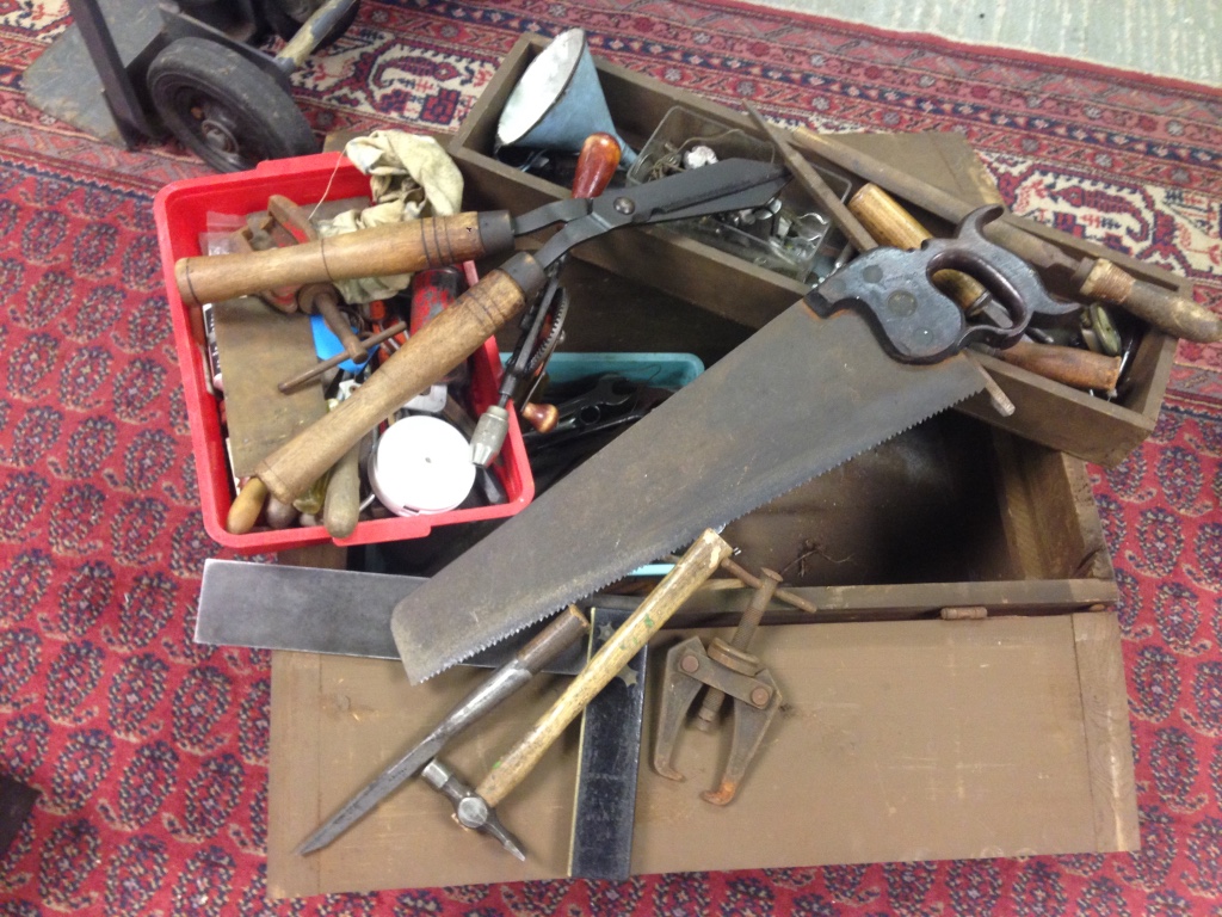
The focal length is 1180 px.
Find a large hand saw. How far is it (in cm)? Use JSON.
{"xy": [734, 438], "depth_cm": 105.9}
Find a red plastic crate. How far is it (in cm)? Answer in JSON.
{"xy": [204, 406], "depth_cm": 107.2}
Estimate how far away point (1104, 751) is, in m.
1.09
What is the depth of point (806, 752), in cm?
106.5
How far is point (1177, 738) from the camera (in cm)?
150.6
